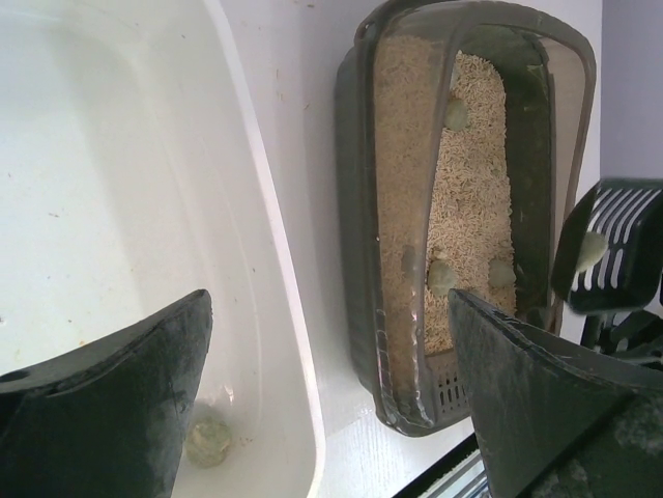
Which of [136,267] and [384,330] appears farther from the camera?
[384,330]

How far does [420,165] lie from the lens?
10.37 inches

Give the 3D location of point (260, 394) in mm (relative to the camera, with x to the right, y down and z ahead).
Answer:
(-54, 105, 291)

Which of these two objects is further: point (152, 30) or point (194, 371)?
point (152, 30)

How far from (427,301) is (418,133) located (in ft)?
0.595

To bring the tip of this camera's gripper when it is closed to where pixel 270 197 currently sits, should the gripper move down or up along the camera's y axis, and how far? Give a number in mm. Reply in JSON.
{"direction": "up", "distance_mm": 47}

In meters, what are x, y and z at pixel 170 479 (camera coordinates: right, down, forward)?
(-0.046, 0.065, 0.113)

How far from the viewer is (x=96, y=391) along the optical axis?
79 millimetres

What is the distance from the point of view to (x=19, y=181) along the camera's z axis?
214mm

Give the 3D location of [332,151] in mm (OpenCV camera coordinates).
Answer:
(-2, -81, 334)

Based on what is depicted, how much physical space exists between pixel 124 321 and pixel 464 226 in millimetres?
325

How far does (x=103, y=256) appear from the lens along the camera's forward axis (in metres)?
0.241

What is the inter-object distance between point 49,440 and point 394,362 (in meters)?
0.256

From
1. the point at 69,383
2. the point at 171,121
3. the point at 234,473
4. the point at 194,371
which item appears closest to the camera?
the point at 69,383

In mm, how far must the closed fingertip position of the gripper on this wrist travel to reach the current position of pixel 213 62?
140

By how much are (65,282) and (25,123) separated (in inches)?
3.49

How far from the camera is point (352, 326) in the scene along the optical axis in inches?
13.66

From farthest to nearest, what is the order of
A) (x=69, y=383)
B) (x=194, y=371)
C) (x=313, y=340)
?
(x=313, y=340) > (x=194, y=371) > (x=69, y=383)

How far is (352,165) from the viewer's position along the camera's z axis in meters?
0.297

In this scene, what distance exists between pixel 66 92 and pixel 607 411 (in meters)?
0.275

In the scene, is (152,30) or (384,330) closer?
(152,30)

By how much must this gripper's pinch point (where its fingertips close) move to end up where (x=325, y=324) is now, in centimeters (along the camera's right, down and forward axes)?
(-0.5, 4.5, 19.8)

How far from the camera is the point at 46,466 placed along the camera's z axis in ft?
0.219

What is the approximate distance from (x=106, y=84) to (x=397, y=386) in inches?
10.93

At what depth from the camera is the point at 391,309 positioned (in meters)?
0.292

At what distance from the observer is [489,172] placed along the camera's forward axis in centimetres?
43.7

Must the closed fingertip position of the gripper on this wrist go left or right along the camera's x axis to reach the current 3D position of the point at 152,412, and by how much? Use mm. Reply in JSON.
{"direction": "left", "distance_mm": 44}
